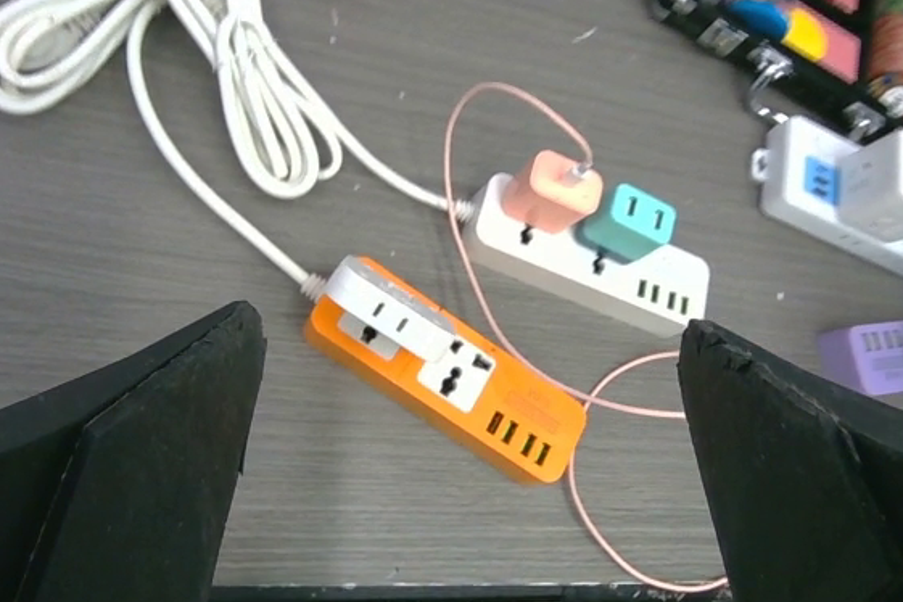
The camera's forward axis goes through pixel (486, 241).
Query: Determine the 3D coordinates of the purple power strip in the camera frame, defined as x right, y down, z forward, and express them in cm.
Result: 26.7, 7.7, 48.2
